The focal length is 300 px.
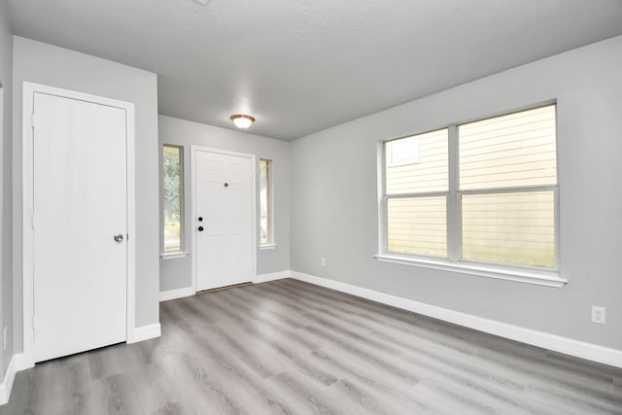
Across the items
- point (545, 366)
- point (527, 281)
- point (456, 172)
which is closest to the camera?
point (545, 366)

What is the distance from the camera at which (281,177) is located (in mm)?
5465

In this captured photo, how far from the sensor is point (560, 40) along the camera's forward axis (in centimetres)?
237

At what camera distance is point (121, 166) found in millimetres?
2723

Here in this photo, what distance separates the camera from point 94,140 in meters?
2.60

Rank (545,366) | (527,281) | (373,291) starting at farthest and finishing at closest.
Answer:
(373,291), (527,281), (545,366)

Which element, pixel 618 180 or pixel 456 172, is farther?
pixel 456 172

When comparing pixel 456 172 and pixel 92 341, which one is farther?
pixel 456 172

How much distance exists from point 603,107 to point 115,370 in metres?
4.37

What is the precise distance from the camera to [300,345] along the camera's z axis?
2.71m

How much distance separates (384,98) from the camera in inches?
140

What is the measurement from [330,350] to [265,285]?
2.50m

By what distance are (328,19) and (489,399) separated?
9.12 feet

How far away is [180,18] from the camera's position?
2111 millimetres

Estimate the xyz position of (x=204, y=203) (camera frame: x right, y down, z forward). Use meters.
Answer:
(-1.63, -0.06, 4.54)

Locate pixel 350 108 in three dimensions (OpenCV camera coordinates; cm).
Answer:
(51, -130, 388)

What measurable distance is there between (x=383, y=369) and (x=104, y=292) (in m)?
2.45

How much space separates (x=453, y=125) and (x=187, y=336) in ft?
11.7

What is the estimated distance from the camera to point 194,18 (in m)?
2.11

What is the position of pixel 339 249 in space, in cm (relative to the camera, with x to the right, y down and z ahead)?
(44, 65, 460)

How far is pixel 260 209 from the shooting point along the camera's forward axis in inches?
208

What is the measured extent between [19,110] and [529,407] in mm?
4133
